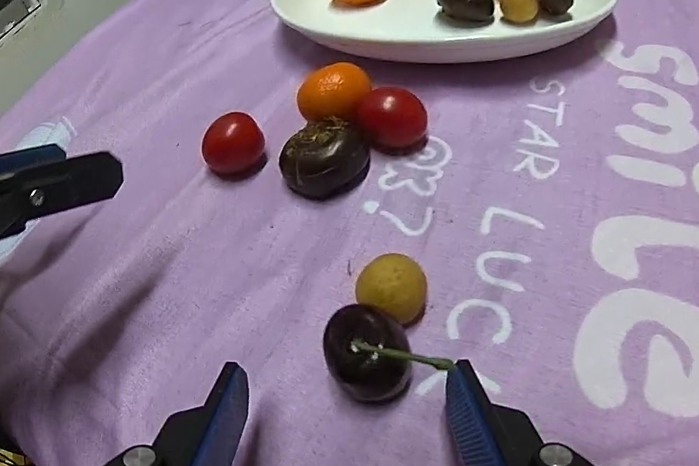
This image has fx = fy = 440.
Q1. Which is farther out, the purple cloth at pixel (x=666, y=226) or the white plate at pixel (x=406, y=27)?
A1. white plate

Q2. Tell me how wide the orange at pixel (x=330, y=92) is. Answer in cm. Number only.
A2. 3.6

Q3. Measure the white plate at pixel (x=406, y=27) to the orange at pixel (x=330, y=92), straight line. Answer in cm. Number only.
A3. 11.0

